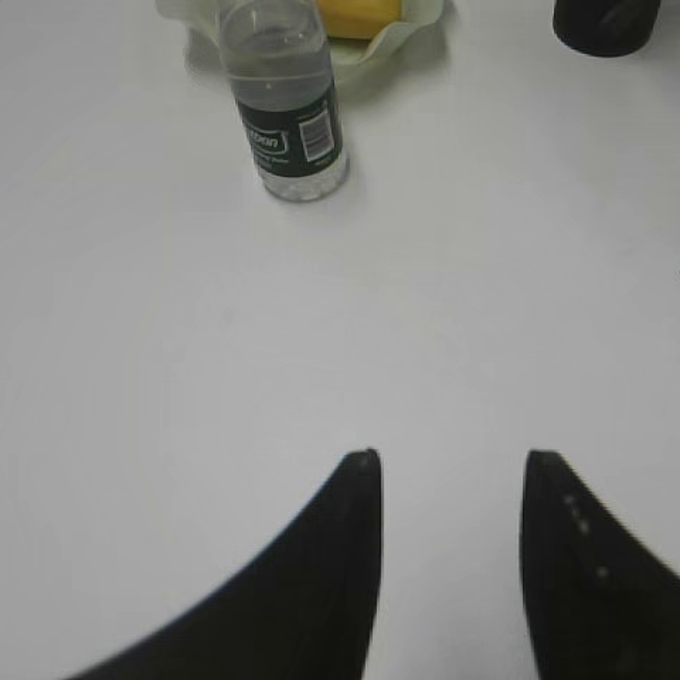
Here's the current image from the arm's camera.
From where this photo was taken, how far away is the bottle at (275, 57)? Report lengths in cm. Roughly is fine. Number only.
37
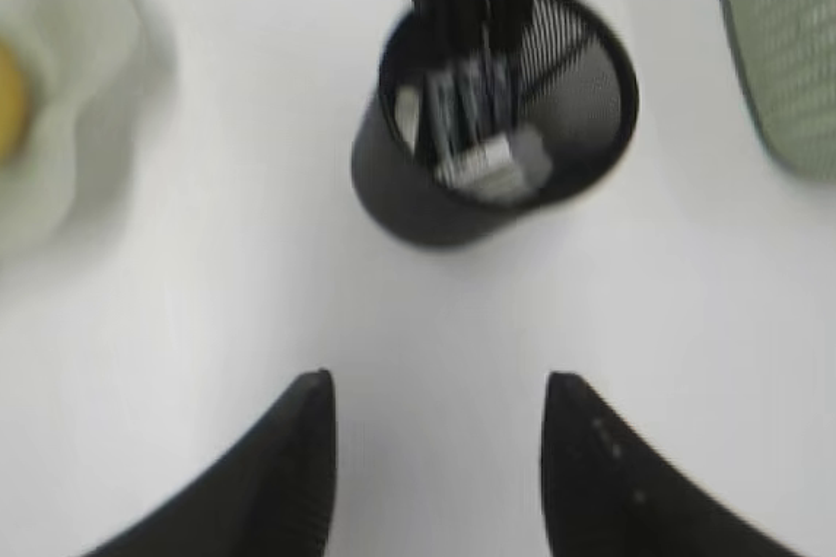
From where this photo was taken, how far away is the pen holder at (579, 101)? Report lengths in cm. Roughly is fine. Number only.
24
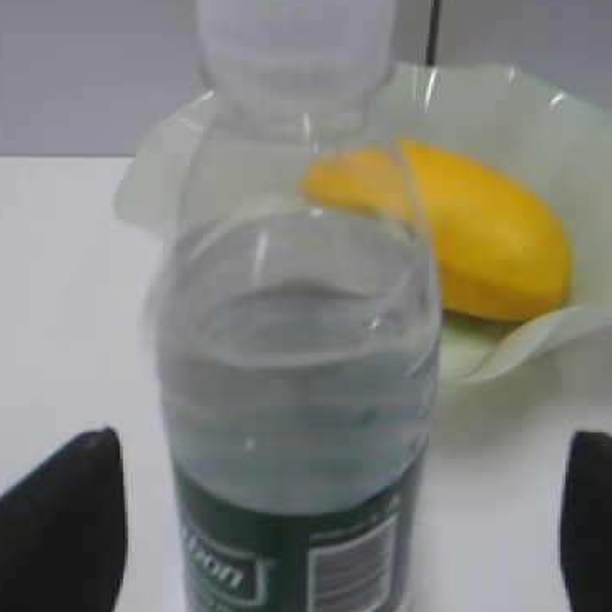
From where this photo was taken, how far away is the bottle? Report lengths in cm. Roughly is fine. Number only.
14
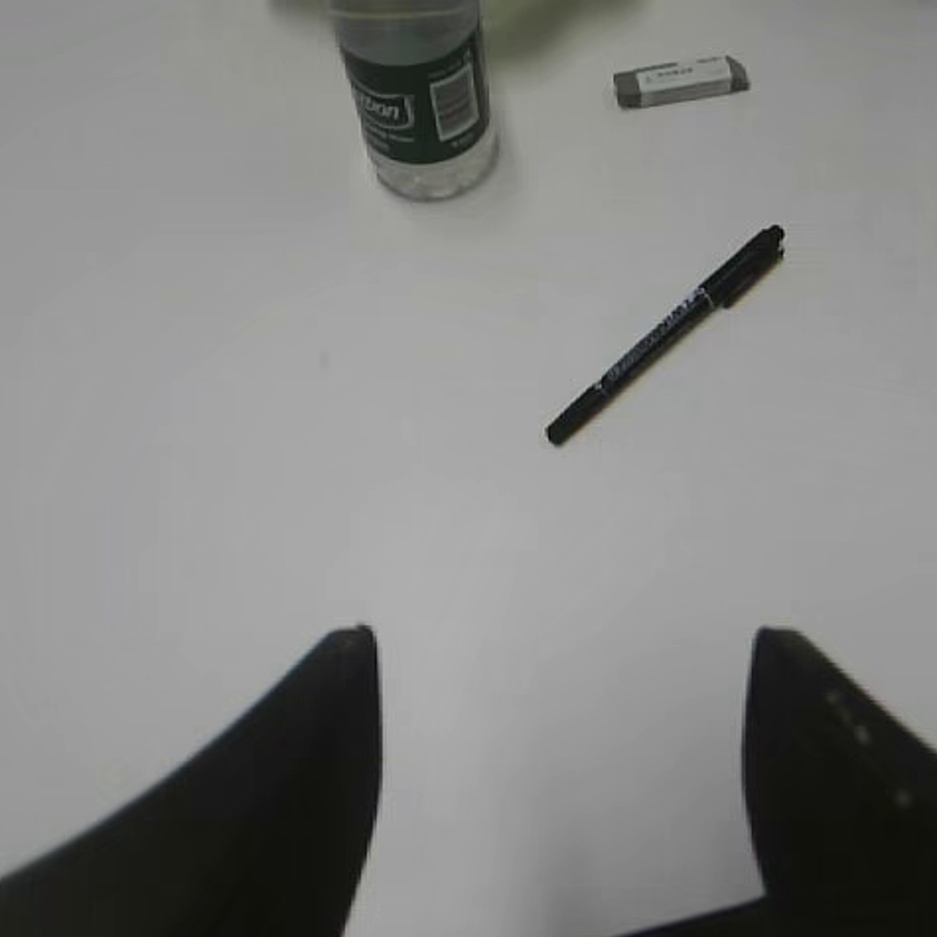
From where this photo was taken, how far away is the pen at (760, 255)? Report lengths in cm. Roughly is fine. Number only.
41
